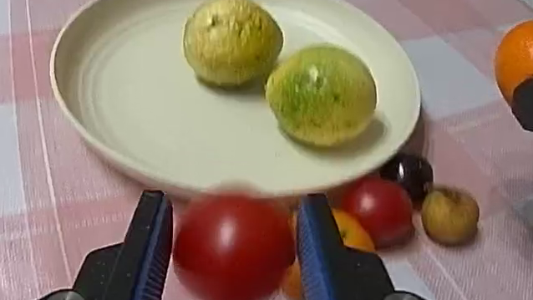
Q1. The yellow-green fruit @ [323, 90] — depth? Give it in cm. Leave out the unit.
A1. 23.2

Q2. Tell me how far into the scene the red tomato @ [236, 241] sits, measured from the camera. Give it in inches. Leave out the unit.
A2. 4.5

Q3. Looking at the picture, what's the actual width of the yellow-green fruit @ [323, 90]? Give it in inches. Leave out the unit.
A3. 2.0

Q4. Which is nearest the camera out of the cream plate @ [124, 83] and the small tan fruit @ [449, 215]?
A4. small tan fruit

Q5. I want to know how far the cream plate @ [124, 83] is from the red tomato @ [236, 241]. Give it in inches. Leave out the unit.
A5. 7.2

